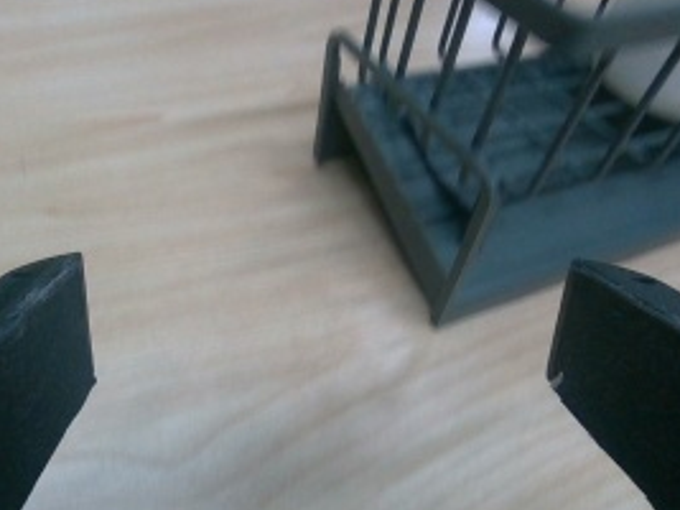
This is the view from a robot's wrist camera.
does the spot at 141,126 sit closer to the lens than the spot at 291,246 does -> No.
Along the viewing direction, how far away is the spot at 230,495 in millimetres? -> It's roughly 142 mm from the lens.
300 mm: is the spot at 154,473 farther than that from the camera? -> No.
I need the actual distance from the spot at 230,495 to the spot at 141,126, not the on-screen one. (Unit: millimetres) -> They're about 169 mm apart.
